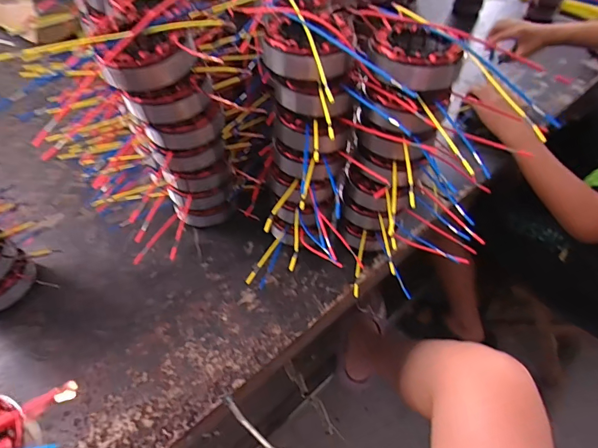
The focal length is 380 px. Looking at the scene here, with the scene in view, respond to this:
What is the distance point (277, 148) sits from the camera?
1.423ft

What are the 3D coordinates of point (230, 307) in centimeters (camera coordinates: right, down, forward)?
(-8.3, 10.0, 46.1)

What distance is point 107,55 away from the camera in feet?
1.074

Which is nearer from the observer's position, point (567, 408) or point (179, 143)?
point (179, 143)

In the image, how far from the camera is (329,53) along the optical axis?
0.338m

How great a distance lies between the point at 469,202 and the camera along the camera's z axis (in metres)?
0.795

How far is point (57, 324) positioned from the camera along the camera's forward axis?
434mm

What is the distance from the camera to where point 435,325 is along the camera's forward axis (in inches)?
37.02

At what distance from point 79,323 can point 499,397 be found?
463 mm

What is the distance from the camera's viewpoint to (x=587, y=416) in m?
0.867

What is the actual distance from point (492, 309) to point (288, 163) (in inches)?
28.74

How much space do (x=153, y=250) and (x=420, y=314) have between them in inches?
27.55

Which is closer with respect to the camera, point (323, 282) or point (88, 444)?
point (88, 444)

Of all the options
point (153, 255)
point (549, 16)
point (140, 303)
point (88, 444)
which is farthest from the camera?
point (549, 16)

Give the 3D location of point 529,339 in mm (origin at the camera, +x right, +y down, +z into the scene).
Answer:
(529, 266, 880)

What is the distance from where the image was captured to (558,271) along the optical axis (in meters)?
0.729

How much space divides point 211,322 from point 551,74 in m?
1.004

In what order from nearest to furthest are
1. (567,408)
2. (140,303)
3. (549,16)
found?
1. (140,303)
2. (567,408)
3. (549,16)

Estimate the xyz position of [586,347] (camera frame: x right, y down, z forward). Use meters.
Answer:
(0.696, 0.301, 0.927)

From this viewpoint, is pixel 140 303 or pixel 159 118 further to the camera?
pixel 140 303

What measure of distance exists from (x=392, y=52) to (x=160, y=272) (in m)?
0.368

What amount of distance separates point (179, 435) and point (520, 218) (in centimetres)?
68.5

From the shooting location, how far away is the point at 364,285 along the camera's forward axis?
19.42 inches
